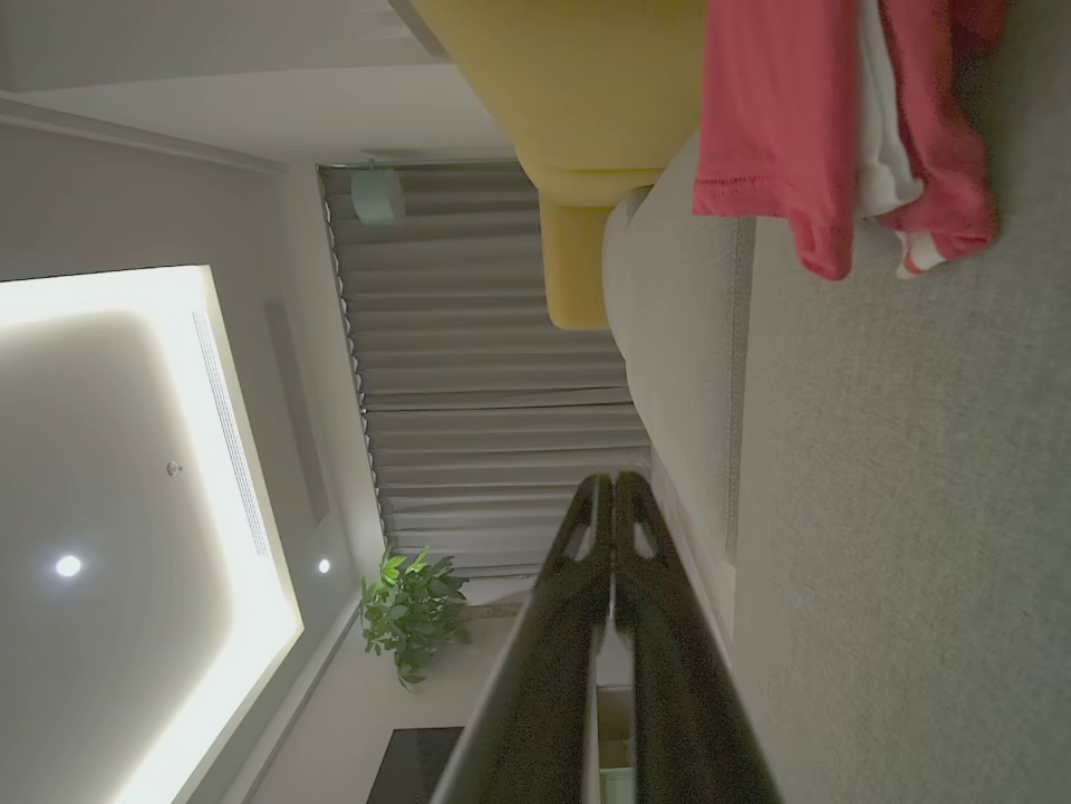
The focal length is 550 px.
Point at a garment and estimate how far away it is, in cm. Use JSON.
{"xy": [788, 124], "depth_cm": 18.6}
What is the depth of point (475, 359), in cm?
375.9
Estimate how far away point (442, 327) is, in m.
3.678
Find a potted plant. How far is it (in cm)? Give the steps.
Location: (412, 610)
Opposite edges: (366, 651), (452, 573)
Size in the image = √((452 - 366)² + (651 - 573)²) = 116 px
True size ≈ 67.0 cm
Distance = focal length · true size / size in the image = 550 · 67.0 / 116 = 317.7 cm
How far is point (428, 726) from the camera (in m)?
2.987
